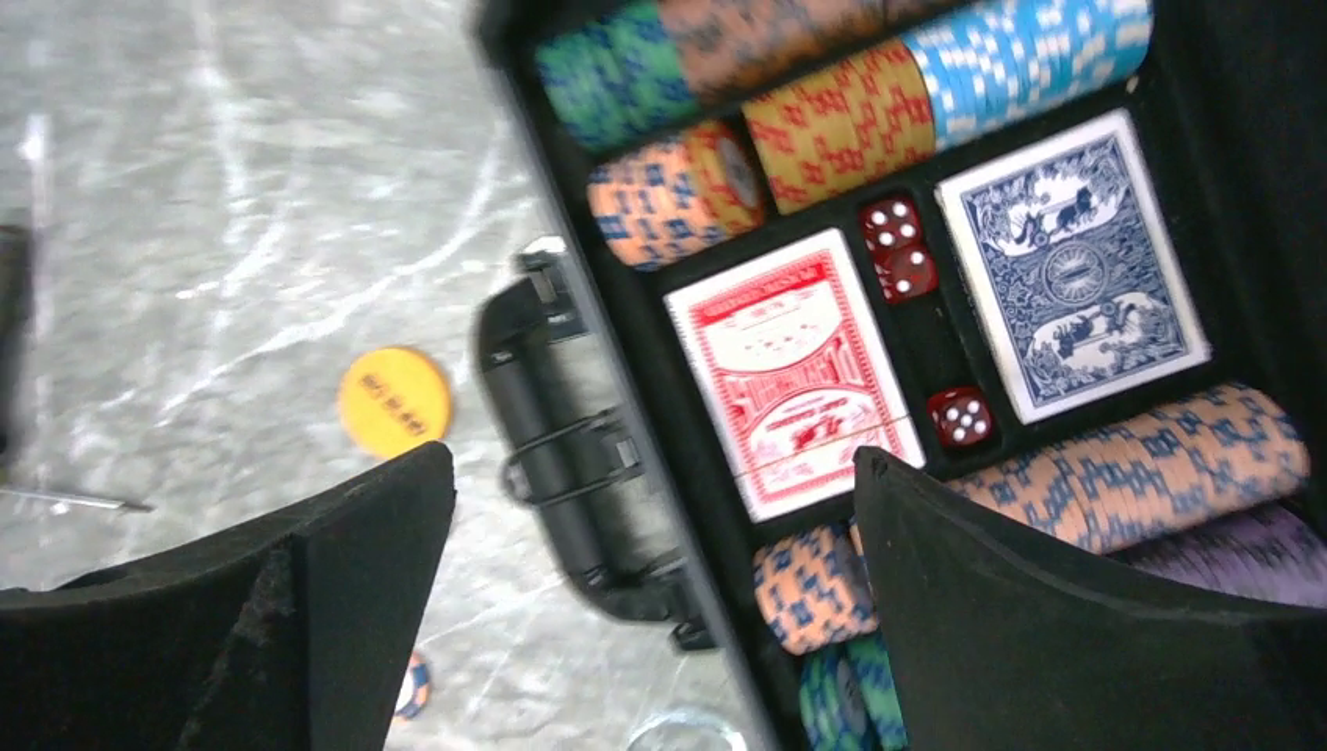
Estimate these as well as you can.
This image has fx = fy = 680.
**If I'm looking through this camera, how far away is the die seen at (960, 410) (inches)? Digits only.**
9.6

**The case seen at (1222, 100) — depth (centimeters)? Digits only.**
20.2

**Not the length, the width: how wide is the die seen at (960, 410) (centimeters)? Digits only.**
2.0

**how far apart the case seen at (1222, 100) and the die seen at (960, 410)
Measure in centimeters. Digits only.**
12.1

